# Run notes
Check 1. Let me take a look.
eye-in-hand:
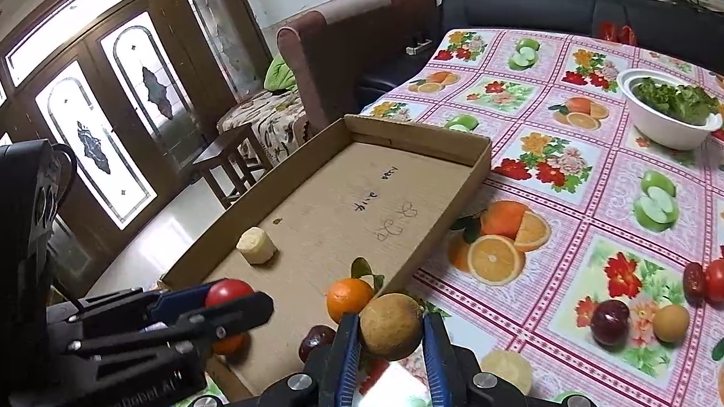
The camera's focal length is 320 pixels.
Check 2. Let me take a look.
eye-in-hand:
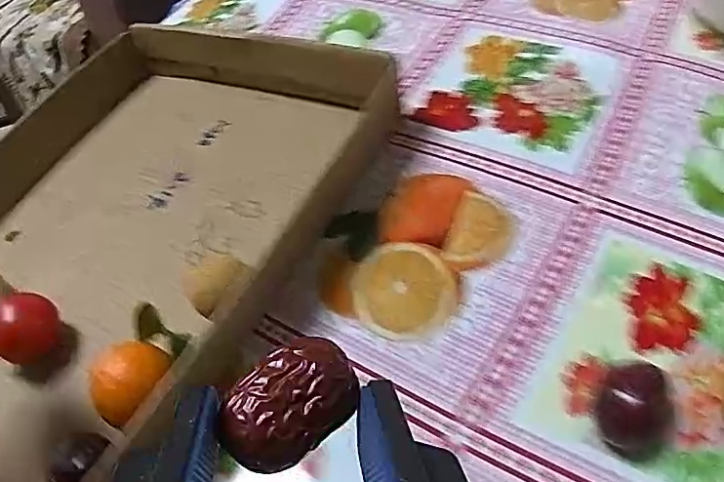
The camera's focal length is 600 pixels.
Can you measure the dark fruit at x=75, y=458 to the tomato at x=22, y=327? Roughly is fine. 71 millimeters
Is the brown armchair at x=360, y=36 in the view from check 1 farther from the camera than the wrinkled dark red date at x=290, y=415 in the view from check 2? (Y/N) Y
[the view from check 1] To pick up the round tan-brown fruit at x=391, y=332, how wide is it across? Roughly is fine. 22 millimeters
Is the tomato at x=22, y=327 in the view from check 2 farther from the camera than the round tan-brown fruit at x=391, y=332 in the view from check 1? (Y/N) Y
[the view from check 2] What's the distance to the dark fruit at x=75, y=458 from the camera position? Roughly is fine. 193 millimeters
